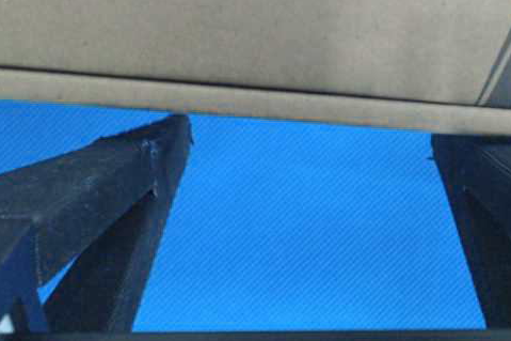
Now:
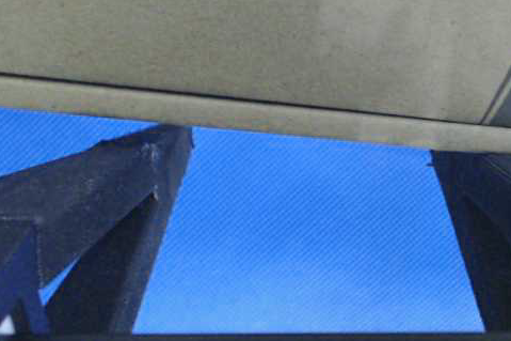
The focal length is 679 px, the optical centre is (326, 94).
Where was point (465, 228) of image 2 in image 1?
on the gripper
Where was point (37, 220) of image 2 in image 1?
on the gripper
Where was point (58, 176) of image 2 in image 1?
on the gripper
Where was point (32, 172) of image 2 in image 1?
on the gripper
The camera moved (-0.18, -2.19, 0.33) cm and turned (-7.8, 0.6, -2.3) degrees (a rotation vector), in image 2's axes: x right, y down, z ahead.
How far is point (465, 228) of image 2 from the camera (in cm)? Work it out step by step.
Match in image 1: it moves with the camera, so can't triangulate
Depth ~ 13.8 cm
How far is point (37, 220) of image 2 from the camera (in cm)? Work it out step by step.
Match in image 1: it moves with the camera, so can't triangulate
Depth ~ 9.5 cm
